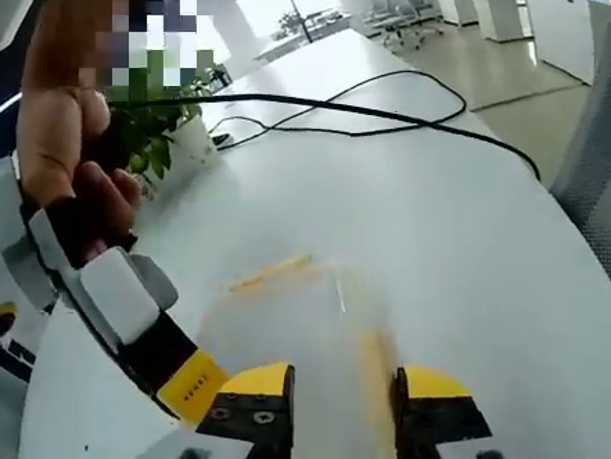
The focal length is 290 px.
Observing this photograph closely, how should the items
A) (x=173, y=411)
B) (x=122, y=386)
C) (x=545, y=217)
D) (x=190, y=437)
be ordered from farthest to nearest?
(x=122, y=386) → (x=545, y=217) → (x=173, y=411) → (x=190, y=437)

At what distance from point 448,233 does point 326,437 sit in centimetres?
18.3

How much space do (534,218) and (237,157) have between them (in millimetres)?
522

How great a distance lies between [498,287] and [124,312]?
0.705ft

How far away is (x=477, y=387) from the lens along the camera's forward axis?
134 millimetres

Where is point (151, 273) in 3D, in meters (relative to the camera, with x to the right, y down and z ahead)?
(-0.068, 0.019, 0.116)

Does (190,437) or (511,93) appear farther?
(511,93)

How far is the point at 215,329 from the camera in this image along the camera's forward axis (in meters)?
0.272

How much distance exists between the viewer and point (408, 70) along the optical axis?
1.677 ft

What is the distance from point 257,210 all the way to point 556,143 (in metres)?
1.787

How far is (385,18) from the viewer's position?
3341 mm

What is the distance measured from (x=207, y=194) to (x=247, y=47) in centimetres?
433.4

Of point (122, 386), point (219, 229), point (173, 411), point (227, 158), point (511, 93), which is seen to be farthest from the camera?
point (511, 93)

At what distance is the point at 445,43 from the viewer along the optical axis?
3063mm

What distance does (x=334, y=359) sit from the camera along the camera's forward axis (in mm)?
195

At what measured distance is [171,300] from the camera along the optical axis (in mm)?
113

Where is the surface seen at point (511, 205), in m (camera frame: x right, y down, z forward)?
(0.174, -0.021, 0.204)

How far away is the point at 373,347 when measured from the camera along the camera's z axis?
0.188 metres

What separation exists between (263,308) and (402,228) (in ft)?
0.476

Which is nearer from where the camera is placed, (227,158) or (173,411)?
(173,411)

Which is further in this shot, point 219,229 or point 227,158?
point 227,158

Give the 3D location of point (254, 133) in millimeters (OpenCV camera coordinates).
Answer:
(-118, -212, 626)

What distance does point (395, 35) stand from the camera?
11.538ft
